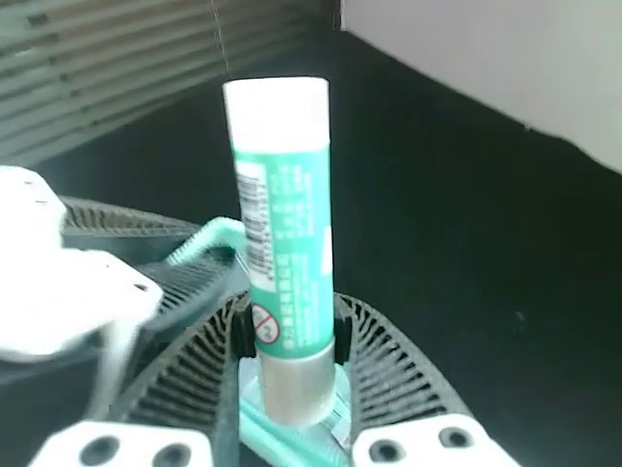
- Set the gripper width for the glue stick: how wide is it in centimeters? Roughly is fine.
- ~2cm.
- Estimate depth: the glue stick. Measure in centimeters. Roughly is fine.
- ~11cm.
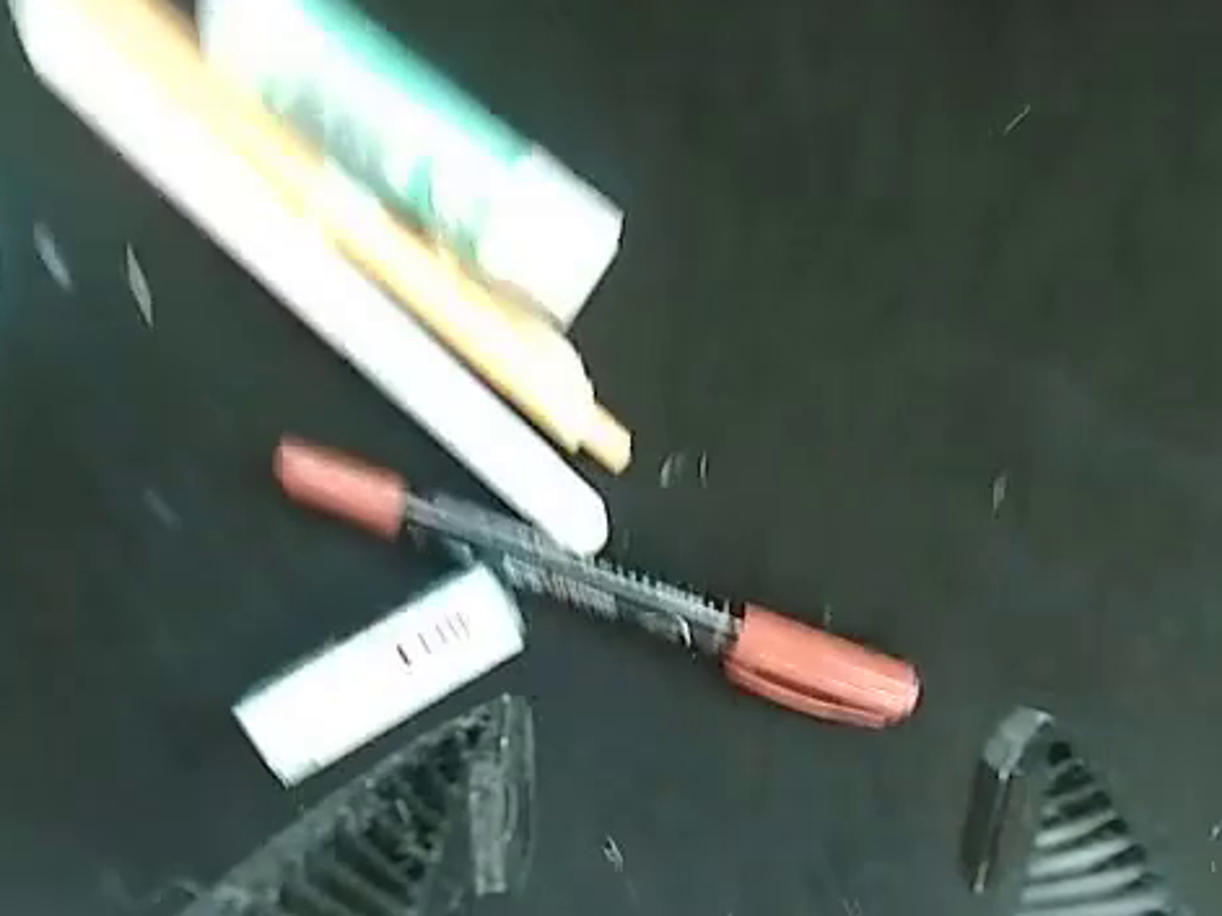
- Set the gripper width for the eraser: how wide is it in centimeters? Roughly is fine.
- ~2cm.
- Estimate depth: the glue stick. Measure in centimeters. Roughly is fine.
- ~24cm.
